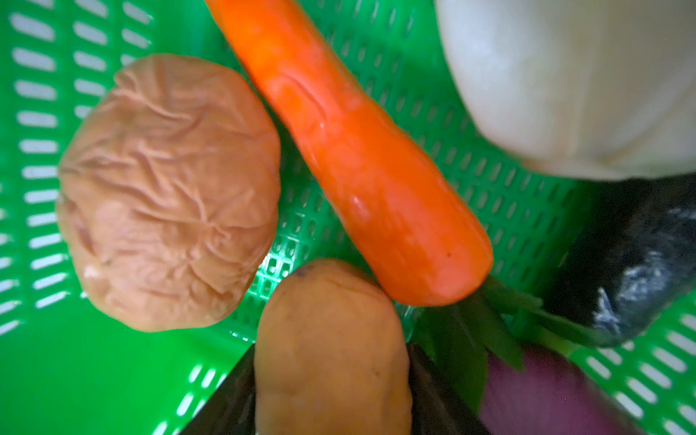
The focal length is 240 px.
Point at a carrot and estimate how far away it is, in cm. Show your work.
Pixel: (417, 233)
Edge pixels: (309, 166), (387, 114)
Span in the image = √((387 − 309)² + (166 − 114)²) = 94 px
True span ≈ 2.7 cm
Distance = focal length × true span ÷ span in the image = 240 × 2.7 ÷ 94 = 6.9 cm
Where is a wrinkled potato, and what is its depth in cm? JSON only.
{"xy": [332, 357], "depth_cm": 6.5}
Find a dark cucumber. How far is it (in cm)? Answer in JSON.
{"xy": [622, 298], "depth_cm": 8.5}
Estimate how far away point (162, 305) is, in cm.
7.1
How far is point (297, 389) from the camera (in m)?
0.063
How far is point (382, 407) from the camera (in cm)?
6.5
